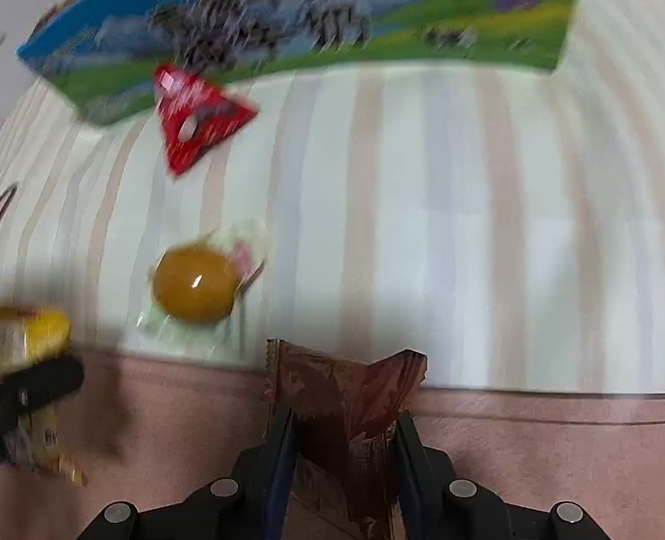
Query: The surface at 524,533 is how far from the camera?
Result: about 5.3 cm
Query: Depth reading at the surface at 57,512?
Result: about 14.2 cm
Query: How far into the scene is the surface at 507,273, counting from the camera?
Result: about 13.5 cm
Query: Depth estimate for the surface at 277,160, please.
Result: about 17.2 cm
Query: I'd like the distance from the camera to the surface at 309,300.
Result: about 15.0 cm
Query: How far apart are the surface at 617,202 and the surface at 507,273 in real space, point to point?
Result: about 6.7 cm
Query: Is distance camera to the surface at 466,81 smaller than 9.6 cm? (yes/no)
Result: no
